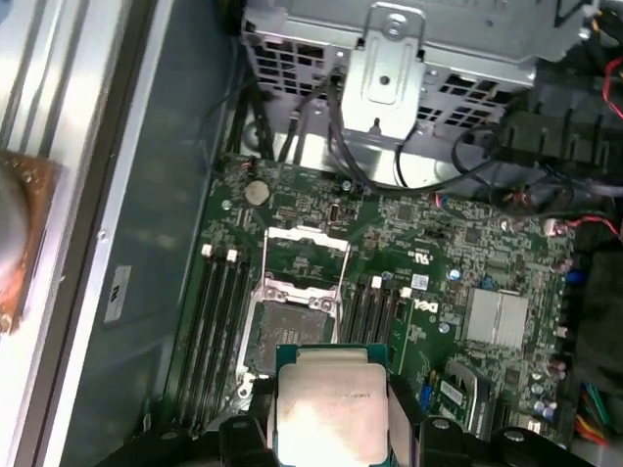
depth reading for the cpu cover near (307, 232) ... 31.8 cm
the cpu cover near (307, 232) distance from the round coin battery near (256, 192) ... 5.3 cm
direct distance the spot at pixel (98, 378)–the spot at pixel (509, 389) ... 29.6 cm
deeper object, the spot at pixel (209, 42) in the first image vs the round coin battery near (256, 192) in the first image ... the round coin battery near (256, 192) in the first image
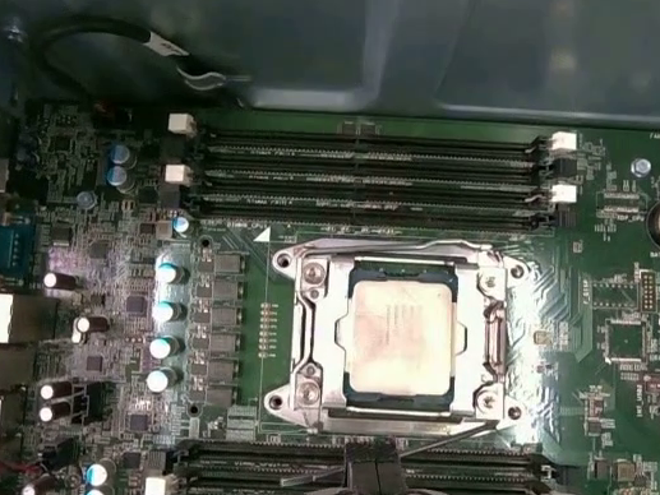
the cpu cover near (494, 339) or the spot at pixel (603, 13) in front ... the spot at pixel (603, 13)
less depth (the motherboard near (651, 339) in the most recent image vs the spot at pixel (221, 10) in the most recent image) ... the spot at pixel (221, 10) in the most recent image
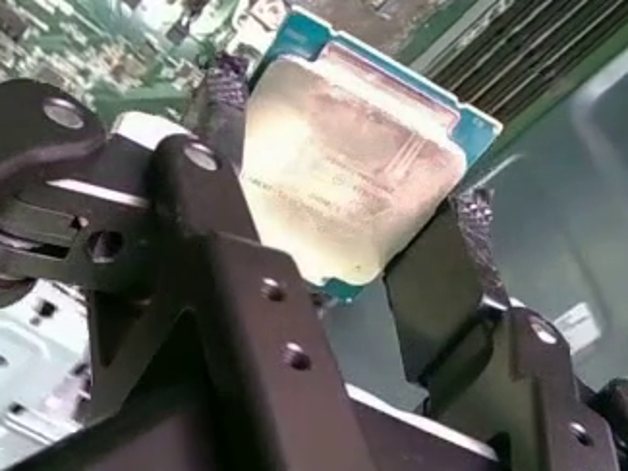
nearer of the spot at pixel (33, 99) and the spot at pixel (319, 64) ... the spot at pixel (33, 99)
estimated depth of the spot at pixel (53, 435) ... 31.8 cm
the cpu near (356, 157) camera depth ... 14.2 cm
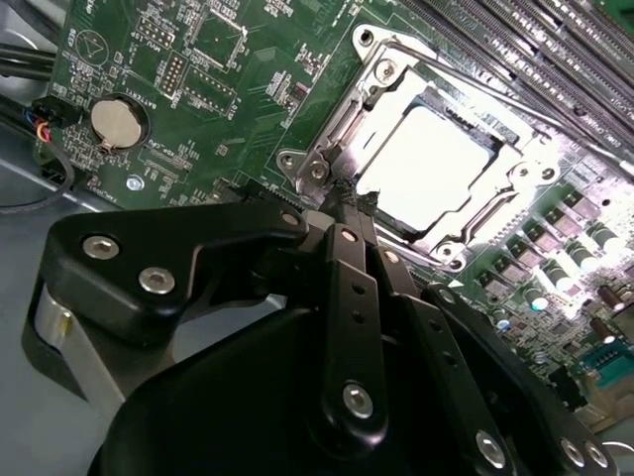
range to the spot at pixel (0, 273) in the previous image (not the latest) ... 9.8 cm
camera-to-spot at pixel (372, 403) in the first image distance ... 14.8 cm
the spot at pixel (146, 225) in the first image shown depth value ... 22.6 cm
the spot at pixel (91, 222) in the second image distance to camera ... 20.7 cm
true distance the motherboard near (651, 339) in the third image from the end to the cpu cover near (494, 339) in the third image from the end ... 6.7 cm
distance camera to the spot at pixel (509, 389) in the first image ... 30.9 cm
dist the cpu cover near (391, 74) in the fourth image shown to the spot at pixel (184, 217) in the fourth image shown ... 9.3 cm
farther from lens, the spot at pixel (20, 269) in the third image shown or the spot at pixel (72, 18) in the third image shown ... the spot at pixel (72, 18) in the third image shown
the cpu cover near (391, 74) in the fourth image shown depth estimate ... 14.1 cm
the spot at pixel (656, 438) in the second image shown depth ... 19.4 cm
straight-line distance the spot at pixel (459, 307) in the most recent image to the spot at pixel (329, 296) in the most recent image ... 5.0 cm
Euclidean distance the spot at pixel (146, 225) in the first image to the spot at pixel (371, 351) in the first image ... 14.8 cm
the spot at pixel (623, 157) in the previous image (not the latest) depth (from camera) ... 27.7 cm
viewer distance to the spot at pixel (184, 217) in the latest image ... 9.2 cm
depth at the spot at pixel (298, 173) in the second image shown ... 20.7 cm
